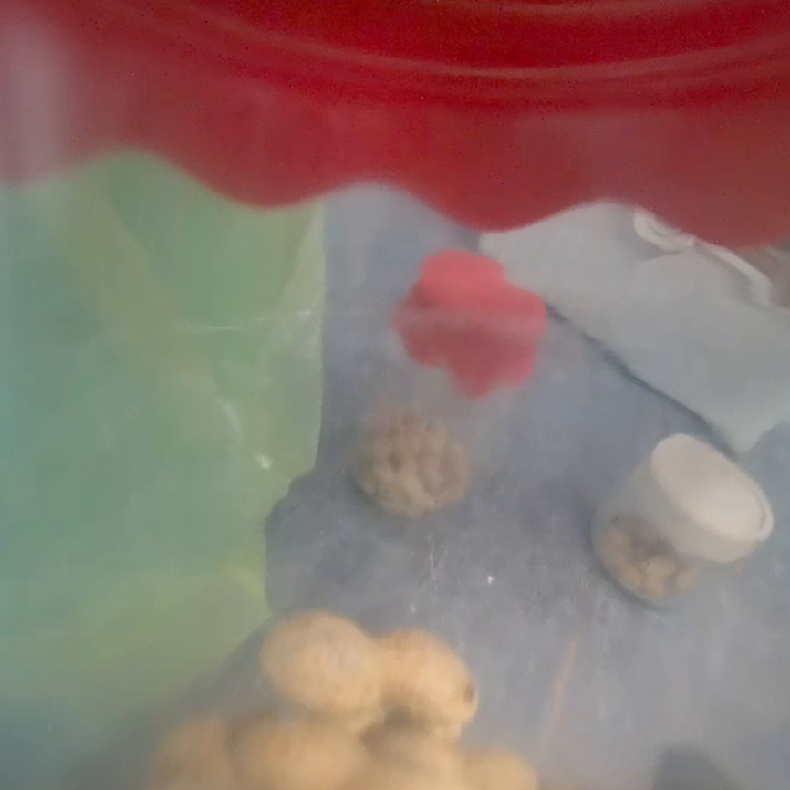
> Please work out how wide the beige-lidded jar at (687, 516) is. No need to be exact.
9 centimeters
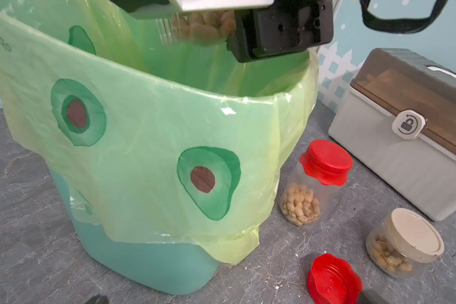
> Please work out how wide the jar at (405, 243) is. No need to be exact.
10 centimeters
